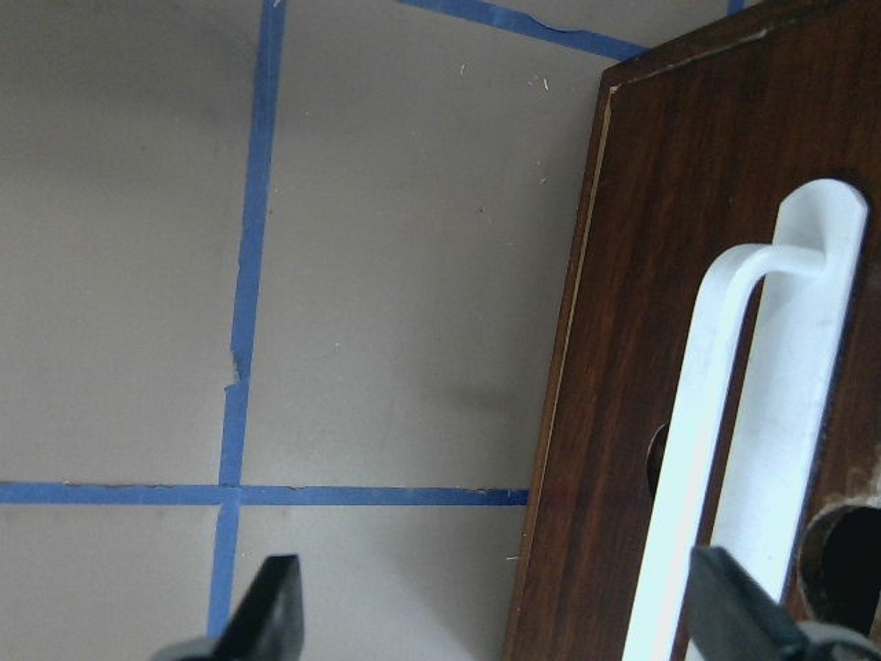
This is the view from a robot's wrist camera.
Q: Checking alignment with the handle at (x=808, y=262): does the arm go left or right?
A: For the handle, it's right.
Q: By how much should the gripper move forward to bring its tips level with the handle?
A: About 28 millimetres, forward only.
Q: In the picture from the camera on the wrist, what's the up/down difference between the handle and the gripper's direction line?
A: Offset is 75 millimetres up.
